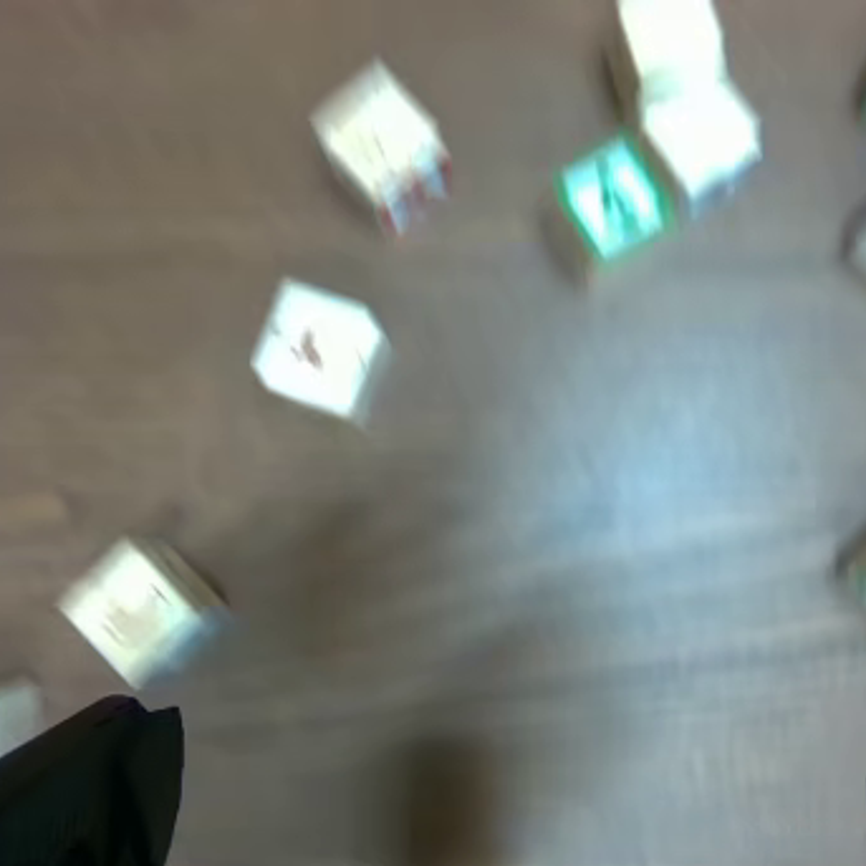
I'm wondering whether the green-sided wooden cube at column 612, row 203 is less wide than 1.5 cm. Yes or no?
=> no
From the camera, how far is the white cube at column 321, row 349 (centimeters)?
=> 25.2 cm
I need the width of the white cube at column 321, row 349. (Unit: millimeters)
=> 37 mm
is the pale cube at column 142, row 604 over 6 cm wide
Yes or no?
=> no
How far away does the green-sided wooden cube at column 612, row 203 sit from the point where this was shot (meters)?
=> 0.252 m
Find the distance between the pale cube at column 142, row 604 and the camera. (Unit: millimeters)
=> 246 mm
